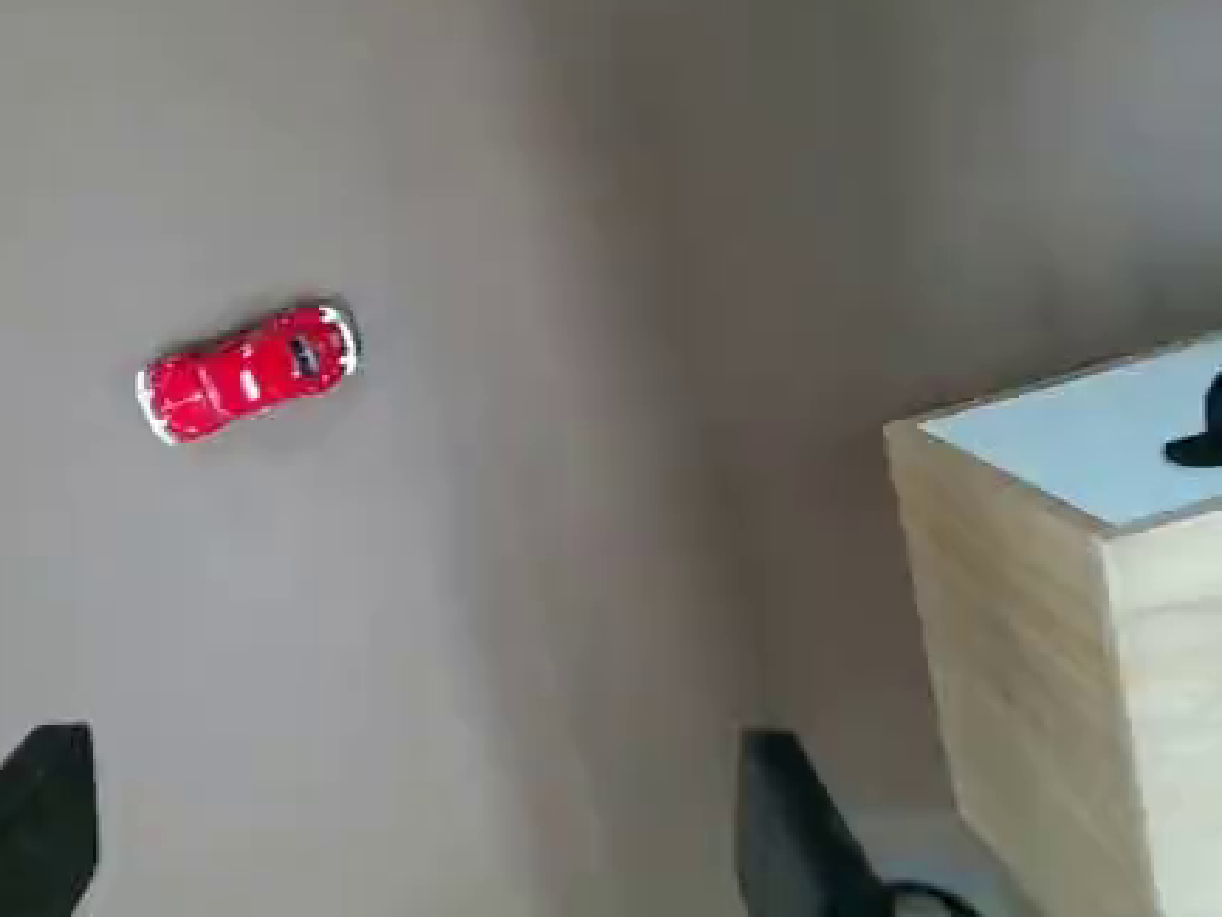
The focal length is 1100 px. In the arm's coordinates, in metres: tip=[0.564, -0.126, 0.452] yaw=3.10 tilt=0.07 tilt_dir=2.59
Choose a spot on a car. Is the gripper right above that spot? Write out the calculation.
Car: pixel (297, 354)
Where the gripper would land: (426, 349)
Error right in the picture ~ -0.067 m
Error up in the picture ~ 0.001 m
Picture right, in the arm's axes = (cos(yaw), sin(yaw)) = (cos(3.10), sin(3.10)) = (-0.999, 0.042)
Picture up, in the arm's axes = (-sin(yaw), cos(yaw)) = (-0.042, -0.999)
Move = error right * picture right + error up * picture up = -0.067 * (-0.999, 0.042) + 0.001 * (-0.042, -0.999) = (0.067, -0.004) m
Target = tip + move = (0.564, -0.126) + (0.067, -0.004) = (0.631, -0.130) m
Distance to move = sqrt(0.067**2 + (-0.004)**2) = 0.067 m
Lined up (within 0.02 m)? 0.067 >= 0.02, so no
